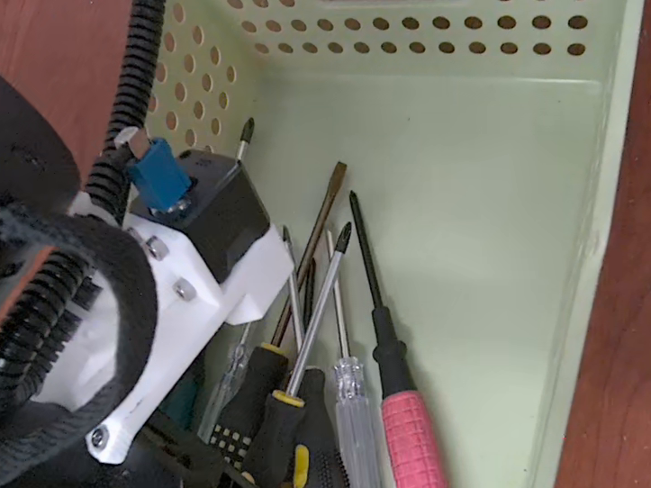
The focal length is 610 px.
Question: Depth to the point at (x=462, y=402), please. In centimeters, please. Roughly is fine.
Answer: 26

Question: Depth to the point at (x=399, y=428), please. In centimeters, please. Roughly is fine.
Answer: 26

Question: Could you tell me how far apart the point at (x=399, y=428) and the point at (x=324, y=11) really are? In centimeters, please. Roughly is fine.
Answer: 19

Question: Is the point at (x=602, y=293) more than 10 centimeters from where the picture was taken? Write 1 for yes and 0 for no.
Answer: 1

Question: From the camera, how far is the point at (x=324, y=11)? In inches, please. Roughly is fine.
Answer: 12

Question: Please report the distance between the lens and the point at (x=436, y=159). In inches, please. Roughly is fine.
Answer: 12

